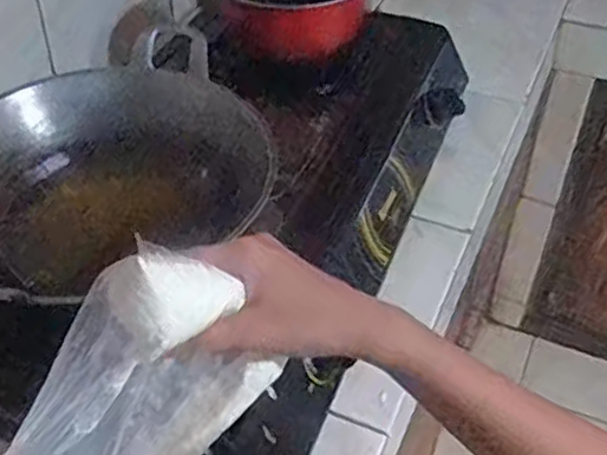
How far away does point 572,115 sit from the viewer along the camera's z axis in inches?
55.01

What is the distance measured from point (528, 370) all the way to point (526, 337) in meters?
0.093

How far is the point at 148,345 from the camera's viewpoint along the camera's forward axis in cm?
37.5

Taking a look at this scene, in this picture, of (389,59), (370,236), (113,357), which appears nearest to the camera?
(113,357)

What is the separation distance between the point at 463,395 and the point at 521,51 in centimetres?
102.8

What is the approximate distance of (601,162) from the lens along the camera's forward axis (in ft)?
4.708

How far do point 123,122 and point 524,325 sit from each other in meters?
1.239

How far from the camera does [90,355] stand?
40.2cm

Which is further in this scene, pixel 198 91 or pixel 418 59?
pixel 418 59

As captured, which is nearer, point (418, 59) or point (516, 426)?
point (516, 426)

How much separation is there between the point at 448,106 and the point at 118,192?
438 millimetres

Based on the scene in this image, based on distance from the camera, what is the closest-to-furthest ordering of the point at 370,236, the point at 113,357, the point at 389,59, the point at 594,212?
the point at 113,357 < the point at 370,236 < the point at 389,59 < the point at 594,212

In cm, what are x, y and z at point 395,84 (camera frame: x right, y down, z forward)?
(10.9, -17.2, 91.2)

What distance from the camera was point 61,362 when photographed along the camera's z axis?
0.405 meters

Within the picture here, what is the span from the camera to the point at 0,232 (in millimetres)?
664

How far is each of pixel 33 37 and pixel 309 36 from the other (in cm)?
35.3

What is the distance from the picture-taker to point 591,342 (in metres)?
1.682

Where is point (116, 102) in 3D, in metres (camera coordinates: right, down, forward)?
(-0.180, -0.120, 0.717)

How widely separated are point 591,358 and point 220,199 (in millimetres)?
1261

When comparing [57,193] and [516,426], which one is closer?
[516,426]

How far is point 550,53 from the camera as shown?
1299 mm

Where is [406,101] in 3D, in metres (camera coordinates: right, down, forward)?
(0.125, -0.154, 0.926)

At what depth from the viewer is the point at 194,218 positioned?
699 mm
